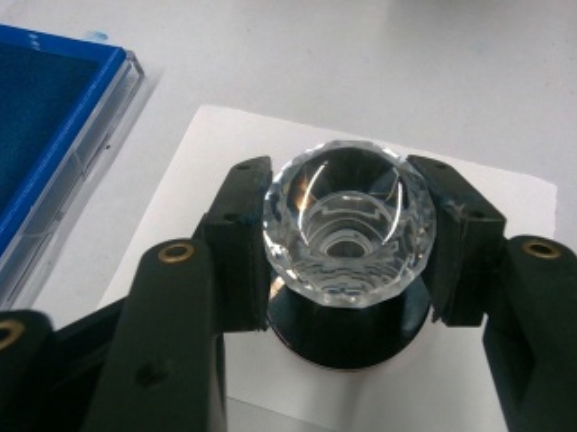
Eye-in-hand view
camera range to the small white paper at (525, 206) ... 13.8cm
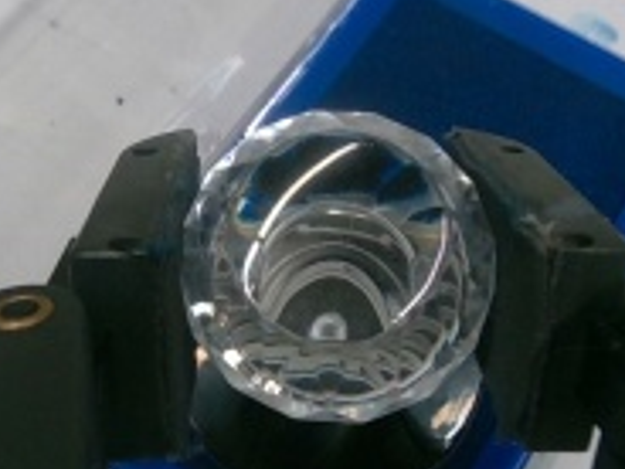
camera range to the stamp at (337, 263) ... 10.1cm
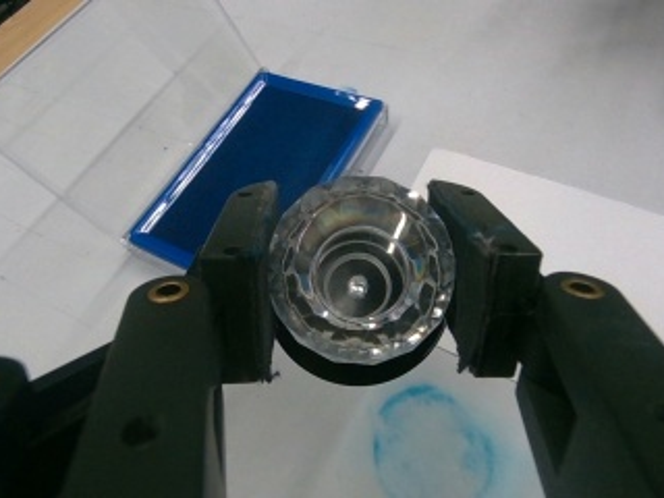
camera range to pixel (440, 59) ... 28.5cm
